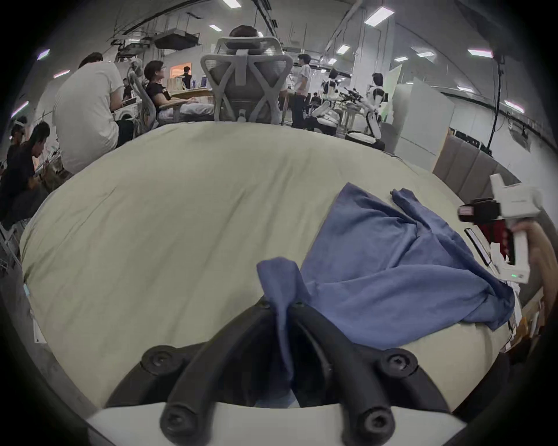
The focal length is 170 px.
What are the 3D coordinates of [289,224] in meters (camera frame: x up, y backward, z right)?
(-0.002, -0.236, 0.014)

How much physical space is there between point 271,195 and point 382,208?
21.8 centimetres

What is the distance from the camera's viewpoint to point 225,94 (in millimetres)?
791

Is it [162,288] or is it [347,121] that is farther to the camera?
[347,121]

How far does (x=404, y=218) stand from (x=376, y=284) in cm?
20.2

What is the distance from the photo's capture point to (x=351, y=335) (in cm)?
11.9

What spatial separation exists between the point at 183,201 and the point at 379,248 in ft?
1.03

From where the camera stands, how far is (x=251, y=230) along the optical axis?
21.7 centimetres

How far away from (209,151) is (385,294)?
51.9 centimetres

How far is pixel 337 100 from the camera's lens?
2.61m

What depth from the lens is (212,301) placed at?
140mm

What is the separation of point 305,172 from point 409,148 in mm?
3226

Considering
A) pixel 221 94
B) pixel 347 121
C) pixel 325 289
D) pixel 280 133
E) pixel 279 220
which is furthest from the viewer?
pixel 347 121

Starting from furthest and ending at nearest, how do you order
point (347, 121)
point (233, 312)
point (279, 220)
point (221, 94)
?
1. point (347, 121)
2. point (221, 94)
3. point (279, 220)
4. point (233, 312)

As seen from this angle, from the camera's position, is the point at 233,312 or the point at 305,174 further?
the point at 305,174

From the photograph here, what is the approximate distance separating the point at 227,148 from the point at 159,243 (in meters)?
0.38

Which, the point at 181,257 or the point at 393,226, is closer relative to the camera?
the point at 181,257

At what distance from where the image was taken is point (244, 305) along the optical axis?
0.14 metres

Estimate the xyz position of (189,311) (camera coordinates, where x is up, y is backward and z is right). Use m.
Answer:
(-0.083, -0.127, -0.085)

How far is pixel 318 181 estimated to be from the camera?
352 millimetres

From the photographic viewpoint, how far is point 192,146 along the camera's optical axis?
45.9cm

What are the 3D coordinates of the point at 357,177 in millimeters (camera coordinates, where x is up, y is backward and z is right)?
(128, -417, 217)

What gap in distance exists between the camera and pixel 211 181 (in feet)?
0.98
